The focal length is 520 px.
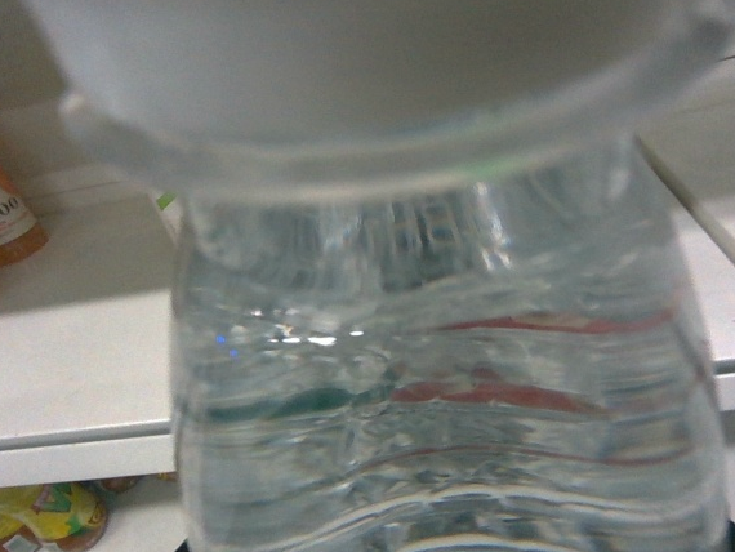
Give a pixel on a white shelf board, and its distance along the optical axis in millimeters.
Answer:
(52,355), 395 millimeters

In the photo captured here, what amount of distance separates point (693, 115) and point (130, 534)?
755 millimetres

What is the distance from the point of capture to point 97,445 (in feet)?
1.043

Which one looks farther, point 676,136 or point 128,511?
point 128,511

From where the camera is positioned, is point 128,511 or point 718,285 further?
point 128,511

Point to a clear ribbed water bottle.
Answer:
(440, 382)

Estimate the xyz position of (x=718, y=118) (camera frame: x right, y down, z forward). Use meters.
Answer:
(0.327, -0.148, 0.465)

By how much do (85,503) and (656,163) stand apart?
688 mm

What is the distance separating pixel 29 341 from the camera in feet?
1.370

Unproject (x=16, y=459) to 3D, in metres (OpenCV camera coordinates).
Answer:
(-0.222, 0.116, 0.330)

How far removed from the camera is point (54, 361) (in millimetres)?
386

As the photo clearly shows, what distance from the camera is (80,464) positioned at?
12.88 inches

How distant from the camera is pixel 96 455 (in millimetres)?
322

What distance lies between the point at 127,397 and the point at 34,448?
6.6cm

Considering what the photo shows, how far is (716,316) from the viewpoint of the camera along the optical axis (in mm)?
289

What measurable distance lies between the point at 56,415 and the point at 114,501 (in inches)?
14.78

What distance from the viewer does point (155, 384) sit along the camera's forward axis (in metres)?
0.338

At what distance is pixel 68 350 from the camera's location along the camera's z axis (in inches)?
15.53

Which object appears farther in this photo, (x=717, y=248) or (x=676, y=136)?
(x=676, y=136)
